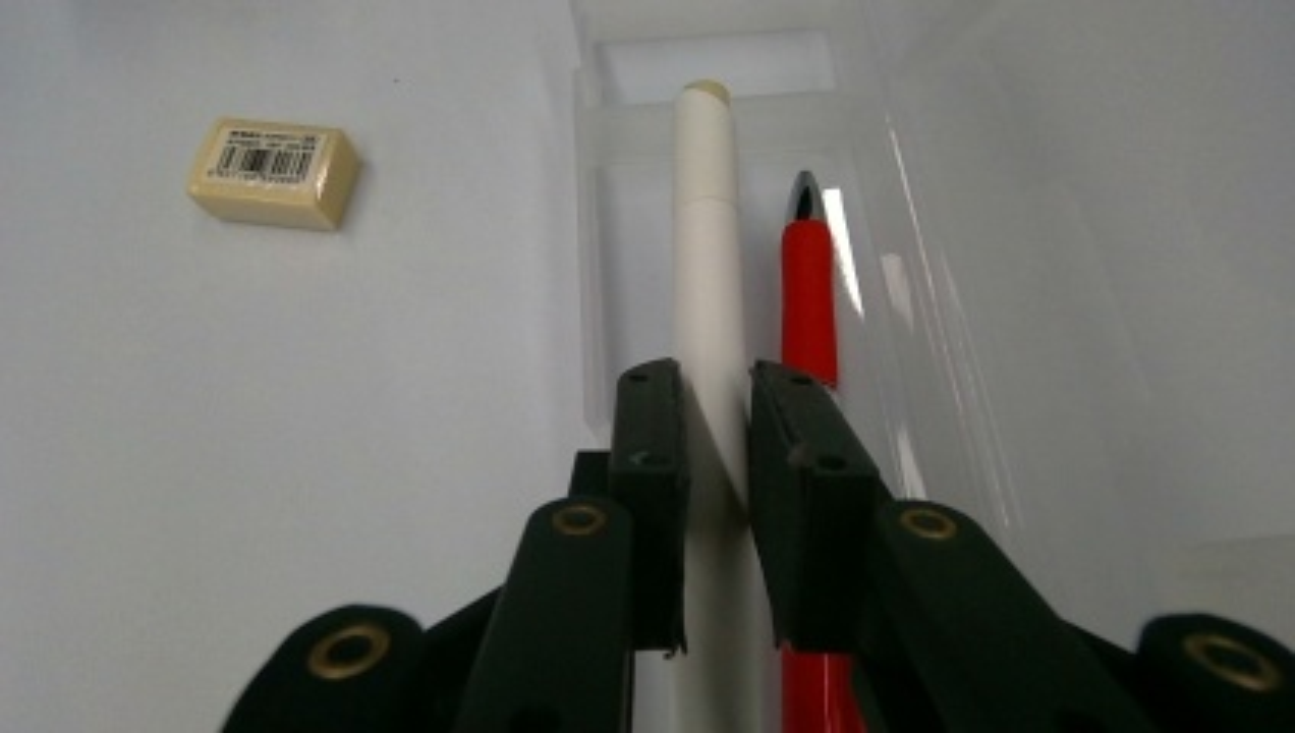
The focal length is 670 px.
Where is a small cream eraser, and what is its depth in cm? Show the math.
Position in the image: (276, 169)
Endpoints: (268, 221), (278, 124)
Apparent size = √((278 − 268)² + (221 − 124)²) = 98 px
Physical size ≈ 2.3 cm
Depth = focal length × physical size ÷ apparent size = 670 × 2.3 ÷ 98 = 15.7 cm
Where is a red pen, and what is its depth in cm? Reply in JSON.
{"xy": [807, 334], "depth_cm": 13.5}
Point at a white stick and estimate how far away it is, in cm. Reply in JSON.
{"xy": [725, 548], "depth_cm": 8.8}
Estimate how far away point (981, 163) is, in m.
0.161
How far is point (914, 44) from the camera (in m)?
0.175
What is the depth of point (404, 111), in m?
0.173
